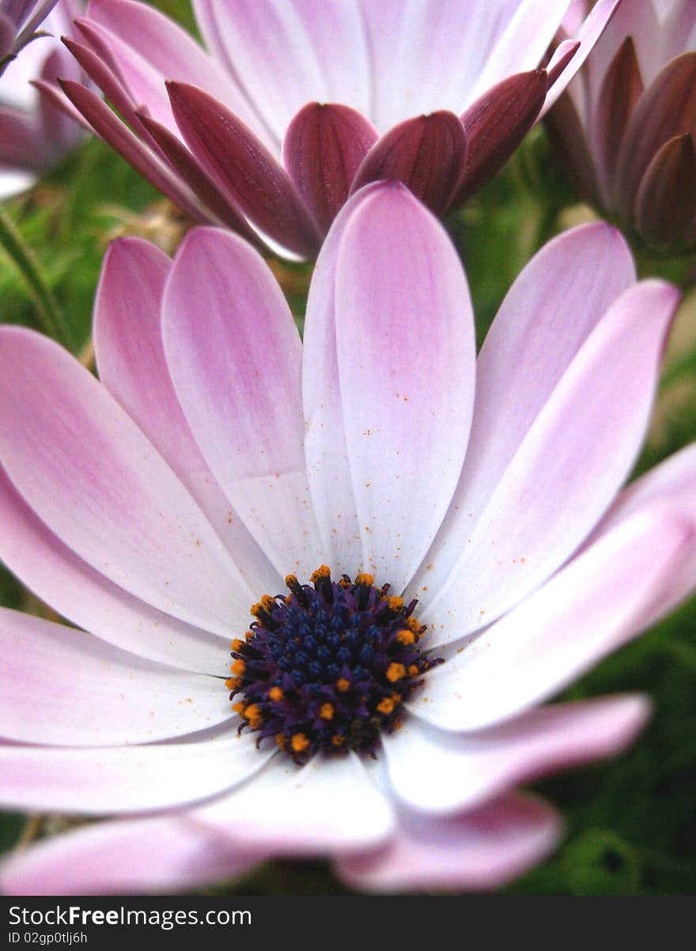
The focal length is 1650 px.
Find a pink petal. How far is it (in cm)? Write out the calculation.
Pixel: (401, 375)
Opposite edges: (395, 184), (404, 584)
Apparent size = sqrt((404 - 395)^2 + (584 - 184)^2) = 400 px
Physical size ≈ 2.4 cm
Depth = focal length * physical size / apparent size = 1650 * 2.4 / 400 = 9.9 cm
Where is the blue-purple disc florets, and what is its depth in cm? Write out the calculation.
Pixel: (326, 664)
Opposite edges: (240, 715), (415, 603)
Apparent size = sqrt((415 - 240)^2 + (715 - 603)^2) = 208 px
Physical size ≈ 1.3 cm
Depth = focal length * physical size / apparent size = 1650 * 1.3 / 208 = 10.3 cm
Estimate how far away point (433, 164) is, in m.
0.10
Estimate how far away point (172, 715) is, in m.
0.10
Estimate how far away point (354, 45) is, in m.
0.11
